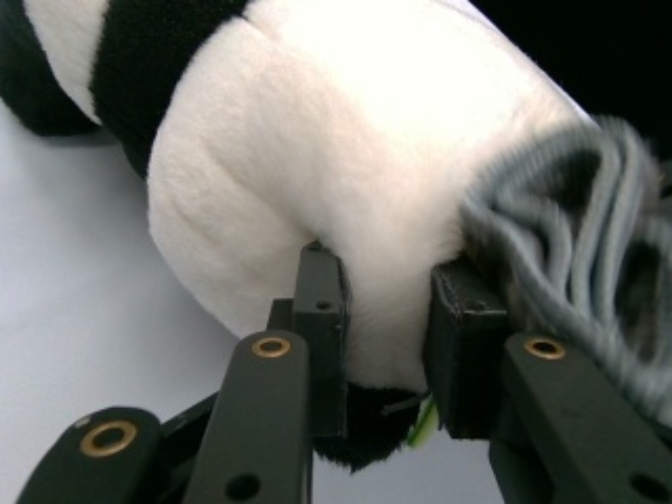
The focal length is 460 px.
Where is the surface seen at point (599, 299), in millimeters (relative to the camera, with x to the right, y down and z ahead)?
(48, 9, 81)

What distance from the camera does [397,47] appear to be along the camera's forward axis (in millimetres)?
90

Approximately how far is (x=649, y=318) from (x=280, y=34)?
0.088m

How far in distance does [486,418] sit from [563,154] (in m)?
0.053

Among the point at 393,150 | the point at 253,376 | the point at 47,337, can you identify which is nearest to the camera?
the point at 253,376

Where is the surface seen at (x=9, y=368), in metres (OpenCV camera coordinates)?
(-0.120, 0.043, 0.167)

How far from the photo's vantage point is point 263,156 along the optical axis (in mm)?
95

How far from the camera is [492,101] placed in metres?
0.090

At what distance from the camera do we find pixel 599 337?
76 mm

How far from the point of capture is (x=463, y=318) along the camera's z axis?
0.245 ft

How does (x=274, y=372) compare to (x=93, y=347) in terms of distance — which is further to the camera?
(x=93, y=347)

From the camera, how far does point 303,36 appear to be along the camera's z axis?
8.9 cm

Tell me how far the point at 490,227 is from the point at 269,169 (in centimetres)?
4.6

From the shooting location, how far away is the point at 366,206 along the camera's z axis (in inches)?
3.52

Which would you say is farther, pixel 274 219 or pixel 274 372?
pixel 274 219

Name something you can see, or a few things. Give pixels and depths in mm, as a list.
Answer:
- grey garment (631,284): 83 mm

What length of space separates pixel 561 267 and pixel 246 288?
0.072 meters

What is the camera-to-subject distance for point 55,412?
166 millimetres
